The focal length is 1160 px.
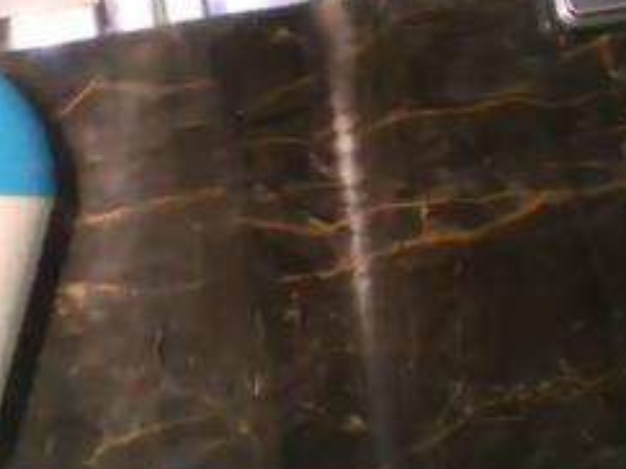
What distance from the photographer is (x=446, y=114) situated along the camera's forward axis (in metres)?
0.427

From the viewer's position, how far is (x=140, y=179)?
427 mm

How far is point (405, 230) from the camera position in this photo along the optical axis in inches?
16.70

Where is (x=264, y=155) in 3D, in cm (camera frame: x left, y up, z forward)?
(1.8, 2.9, 42.7)

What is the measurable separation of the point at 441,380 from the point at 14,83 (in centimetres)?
18.7

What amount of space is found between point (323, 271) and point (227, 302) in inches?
1.43

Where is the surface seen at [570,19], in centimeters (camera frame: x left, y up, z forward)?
(-9.5, 7.9, 42.3)

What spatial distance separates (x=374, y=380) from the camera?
42.0 cm

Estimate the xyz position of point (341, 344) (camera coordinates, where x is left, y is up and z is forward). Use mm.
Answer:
(-10, -40, 421)

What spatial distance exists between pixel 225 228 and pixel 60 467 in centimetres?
10.3

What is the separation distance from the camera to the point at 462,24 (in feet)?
1.411

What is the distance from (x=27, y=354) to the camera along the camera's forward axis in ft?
1.385

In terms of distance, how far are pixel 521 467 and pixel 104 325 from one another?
0.520 feet

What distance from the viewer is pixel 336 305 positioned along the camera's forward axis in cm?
42.2

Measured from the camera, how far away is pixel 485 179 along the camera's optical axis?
1.397 feet

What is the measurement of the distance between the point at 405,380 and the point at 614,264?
0.088 metres

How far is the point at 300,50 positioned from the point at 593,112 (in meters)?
0.112

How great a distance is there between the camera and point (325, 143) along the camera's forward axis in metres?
0.428
